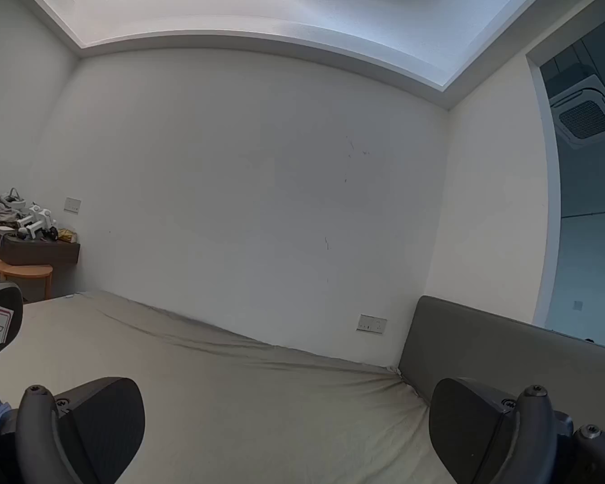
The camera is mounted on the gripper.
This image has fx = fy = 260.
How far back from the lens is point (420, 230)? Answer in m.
1.507 metres

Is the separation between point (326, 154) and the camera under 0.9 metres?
no

